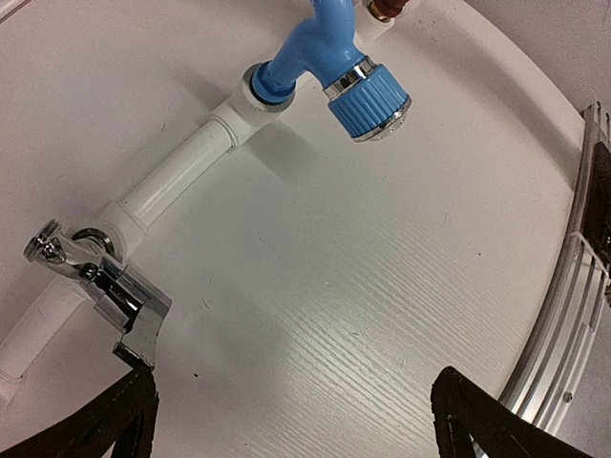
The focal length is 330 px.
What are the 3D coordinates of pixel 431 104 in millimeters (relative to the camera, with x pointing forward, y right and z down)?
(298, 137, -121)

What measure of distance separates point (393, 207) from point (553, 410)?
26.8 centimetres

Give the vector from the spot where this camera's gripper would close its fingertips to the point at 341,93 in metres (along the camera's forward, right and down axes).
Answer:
(0.054, 0.021, -0.114)

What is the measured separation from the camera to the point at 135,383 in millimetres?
79

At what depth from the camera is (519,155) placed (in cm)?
30.5

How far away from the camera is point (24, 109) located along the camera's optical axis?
224 mm

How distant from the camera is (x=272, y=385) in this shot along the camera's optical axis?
0.661 feet

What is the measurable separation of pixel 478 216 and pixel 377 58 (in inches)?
7.43

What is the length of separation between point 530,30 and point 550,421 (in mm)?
544

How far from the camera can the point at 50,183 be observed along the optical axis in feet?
0.69

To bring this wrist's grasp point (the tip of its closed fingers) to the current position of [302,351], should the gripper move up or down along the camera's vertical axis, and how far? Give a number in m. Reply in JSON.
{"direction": "down", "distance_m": 0.036}

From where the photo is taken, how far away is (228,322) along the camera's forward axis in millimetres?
209

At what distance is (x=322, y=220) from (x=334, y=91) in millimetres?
111

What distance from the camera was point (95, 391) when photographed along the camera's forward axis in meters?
0.18

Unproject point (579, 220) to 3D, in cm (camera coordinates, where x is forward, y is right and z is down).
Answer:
(29.1, 34.0, -0.3)

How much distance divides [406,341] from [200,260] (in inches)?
6.39

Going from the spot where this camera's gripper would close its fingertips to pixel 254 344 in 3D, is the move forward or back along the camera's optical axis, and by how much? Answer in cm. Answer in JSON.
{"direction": "forward", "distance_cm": 11.4}

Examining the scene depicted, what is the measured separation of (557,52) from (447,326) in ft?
1.59

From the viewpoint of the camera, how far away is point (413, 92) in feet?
0.98

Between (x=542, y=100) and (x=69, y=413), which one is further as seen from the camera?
(x=542, y=100)

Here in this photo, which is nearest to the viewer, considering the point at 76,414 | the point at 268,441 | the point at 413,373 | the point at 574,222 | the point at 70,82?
the point at 76,414

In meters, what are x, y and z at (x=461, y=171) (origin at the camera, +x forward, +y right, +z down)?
(0.280, 0.156, -0.050)

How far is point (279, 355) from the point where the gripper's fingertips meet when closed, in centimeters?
12.1

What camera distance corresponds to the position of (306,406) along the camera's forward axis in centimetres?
20.1

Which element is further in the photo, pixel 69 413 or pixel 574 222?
pixel 574 222

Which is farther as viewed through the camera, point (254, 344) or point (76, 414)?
point (254, 344)

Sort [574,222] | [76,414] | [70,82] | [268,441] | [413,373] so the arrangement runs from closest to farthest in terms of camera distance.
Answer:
[76,414] → [268,441] → [413,373] → [70,82] → [574,222]
